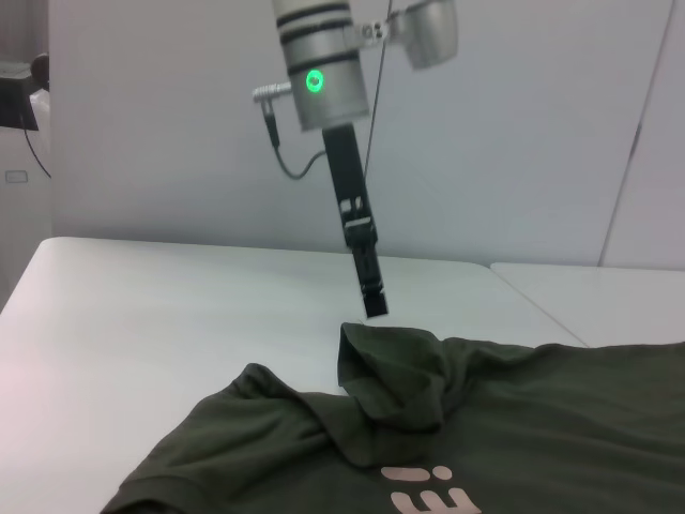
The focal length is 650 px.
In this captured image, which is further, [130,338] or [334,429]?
[130,338]

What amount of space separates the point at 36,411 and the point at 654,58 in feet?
2.80

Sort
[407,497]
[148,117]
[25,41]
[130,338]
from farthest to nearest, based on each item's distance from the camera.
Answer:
[25,41] → [148,117] → [130,338] → [407,497]

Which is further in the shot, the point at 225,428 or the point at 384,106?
the point at 384,106

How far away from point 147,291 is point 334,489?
35.4 centimetres

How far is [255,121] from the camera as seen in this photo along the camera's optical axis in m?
0.82

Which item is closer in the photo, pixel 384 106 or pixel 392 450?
pixel 392 450

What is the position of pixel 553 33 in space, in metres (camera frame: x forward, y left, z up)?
(0.847, -0.265, 0.291)

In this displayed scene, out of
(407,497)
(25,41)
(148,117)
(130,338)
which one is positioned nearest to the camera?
(407,497)

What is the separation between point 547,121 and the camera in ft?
2.93

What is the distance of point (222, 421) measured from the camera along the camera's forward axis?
0.47 metres

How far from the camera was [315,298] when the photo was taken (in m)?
0.74

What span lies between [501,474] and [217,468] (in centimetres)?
20.0

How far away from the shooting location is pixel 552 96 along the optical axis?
0.88 meters

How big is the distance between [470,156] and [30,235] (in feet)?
3.73

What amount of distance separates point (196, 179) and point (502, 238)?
1.451 feet

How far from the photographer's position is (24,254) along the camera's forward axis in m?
1.57

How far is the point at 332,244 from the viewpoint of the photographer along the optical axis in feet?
2.96

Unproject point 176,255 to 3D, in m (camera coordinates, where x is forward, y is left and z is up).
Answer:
(0.804, 0.214, 0.004)

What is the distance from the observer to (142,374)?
1.754 feet

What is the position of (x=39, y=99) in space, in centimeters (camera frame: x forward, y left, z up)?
(146.0, 69.0, 35.6)

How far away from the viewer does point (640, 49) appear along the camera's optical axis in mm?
879

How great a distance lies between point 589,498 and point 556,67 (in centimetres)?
59.8
